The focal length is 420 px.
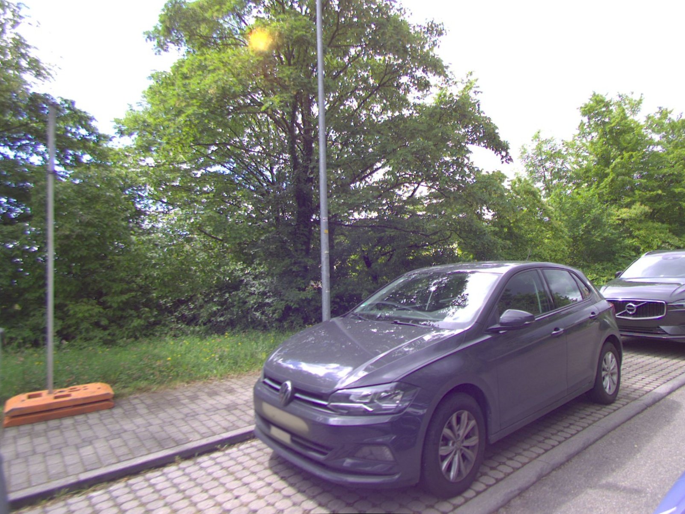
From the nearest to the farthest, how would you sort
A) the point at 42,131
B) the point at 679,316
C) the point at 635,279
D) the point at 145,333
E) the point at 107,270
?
the point at 679,316, the point at 635,279, the point at 145,333, the point at 107,270, the point at 42,131

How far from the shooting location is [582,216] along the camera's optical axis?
58.9ft

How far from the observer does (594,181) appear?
21354mm

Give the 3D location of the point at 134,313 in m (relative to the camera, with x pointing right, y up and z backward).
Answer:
(-4.33, -1.13, -9.16)

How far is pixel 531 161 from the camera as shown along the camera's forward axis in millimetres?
20699

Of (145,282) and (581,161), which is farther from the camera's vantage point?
(581,161)

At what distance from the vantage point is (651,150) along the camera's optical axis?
20568 millimetres

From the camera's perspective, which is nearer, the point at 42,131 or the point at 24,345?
the point at 24,345

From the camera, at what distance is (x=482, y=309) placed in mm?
5199

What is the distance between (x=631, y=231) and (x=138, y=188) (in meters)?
19.3

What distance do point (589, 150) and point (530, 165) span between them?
2.99 m

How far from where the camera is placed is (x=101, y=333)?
8155mm

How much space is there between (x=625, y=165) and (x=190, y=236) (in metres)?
20.5

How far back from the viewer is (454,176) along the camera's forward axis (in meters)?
8.39

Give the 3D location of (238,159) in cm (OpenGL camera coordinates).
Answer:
(-343, 310, -1427)

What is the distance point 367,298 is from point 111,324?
6.88 m

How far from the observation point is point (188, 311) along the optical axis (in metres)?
10.1

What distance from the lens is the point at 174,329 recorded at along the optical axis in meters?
9.29

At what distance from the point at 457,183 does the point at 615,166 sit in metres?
14.6

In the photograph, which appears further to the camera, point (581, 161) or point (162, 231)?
point (581, 161)

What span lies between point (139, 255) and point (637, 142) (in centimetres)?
2249

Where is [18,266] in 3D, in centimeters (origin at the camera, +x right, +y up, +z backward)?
(-584, -17, -800)

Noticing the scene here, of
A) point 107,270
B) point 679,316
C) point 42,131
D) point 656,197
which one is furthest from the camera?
point 656,197
